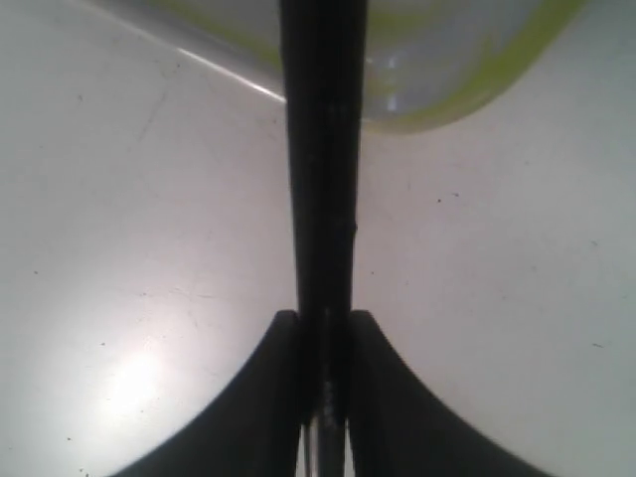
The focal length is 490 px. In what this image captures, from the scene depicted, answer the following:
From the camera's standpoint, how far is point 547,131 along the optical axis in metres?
0.123

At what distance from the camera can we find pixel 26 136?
142 millimetres

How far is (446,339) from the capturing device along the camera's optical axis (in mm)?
181

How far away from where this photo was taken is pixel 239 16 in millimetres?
110

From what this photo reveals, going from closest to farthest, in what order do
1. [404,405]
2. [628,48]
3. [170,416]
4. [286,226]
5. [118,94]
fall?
[404,405] → [628,48] → [118,94] → [286,226] → [170,416]

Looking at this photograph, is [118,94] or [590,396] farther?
[590,396]

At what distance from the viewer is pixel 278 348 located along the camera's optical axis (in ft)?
0.317

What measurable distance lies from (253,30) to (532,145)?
7.4cm

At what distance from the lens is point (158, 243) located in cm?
16.5

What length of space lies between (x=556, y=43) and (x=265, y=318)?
0.130m

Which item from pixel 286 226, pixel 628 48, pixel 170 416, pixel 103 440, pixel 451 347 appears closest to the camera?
pixel 628 48

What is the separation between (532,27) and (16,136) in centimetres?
13.9

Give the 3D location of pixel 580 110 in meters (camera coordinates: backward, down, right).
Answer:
(-0.118, -0.025, 0.063)

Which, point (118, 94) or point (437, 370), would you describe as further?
point (437, 370)

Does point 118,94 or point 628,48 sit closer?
point 628,48

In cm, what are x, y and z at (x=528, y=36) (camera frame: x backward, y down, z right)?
(-10.5, -3.8, 4.5)

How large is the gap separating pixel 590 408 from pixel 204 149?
0.585 ft

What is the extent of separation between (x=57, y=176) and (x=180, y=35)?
66 mm

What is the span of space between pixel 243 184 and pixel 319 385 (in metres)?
0.063

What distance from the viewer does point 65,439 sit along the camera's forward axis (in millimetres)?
287

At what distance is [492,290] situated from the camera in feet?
0.530

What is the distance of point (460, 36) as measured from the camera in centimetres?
10.8

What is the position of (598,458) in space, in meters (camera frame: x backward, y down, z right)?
(-0.218, 0.107, 0.125)
